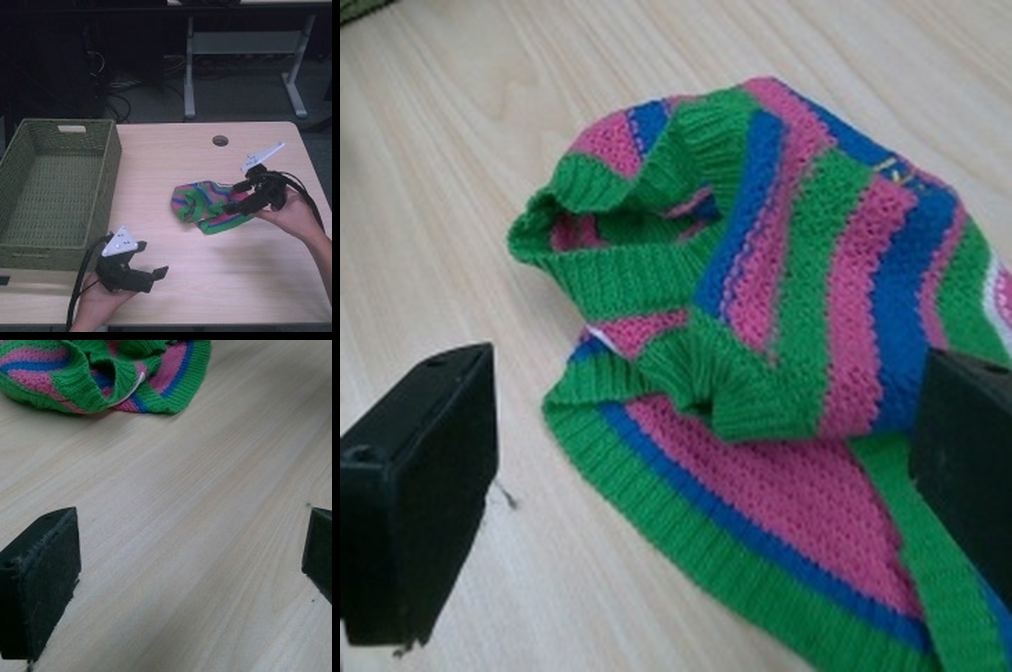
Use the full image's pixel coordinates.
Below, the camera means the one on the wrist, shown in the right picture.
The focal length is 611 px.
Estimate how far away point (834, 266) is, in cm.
17.1
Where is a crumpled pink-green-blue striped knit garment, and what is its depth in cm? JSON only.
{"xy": [808, 337], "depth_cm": 15.7}
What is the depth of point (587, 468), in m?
0.192
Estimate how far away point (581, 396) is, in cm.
19.6
